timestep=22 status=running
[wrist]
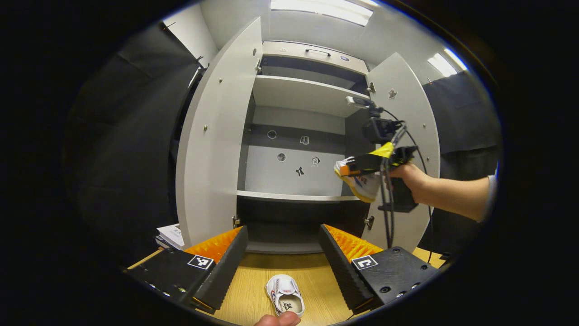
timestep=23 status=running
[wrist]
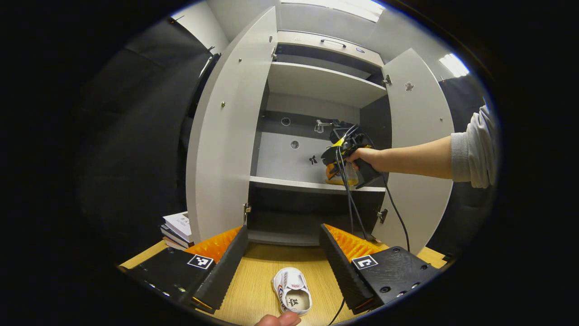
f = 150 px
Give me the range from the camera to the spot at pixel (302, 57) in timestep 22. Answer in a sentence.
The z-distance from the camera to the spot at pixel (302, 57) in timestep 22 is 434 millimetres.
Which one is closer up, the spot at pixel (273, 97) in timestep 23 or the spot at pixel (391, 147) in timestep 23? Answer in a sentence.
Of the spot at pixel (273, 97) in timestep 23 and the spot at pixel (391, 147) in timestep 23, nearest the camera position is the spot at pixel (391, 147) in timestep 23.
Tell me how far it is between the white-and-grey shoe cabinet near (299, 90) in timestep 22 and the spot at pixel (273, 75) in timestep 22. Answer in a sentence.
Measured in 3D, the distance from the white-and-grey shoe cabinet near (299, 90) in timestep 22 to the spot at pixel (273, 75) in timestep 22 is 222 millimetres.
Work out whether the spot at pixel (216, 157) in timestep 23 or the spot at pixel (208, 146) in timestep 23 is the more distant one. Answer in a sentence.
Out of the spot at pixel (216, 157) in timestep 23 and the spot at pixel (208, 146) in timestep 23, the one further from the camera is the spot at pixel (216, 157) in timestep 23.
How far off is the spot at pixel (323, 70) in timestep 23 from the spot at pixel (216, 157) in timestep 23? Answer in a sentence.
As the crow flies, the spot at pixel (216, 157) in timestep 23 to the spot at pixel (323, 70) in timestep 23 is 466 millimetres.
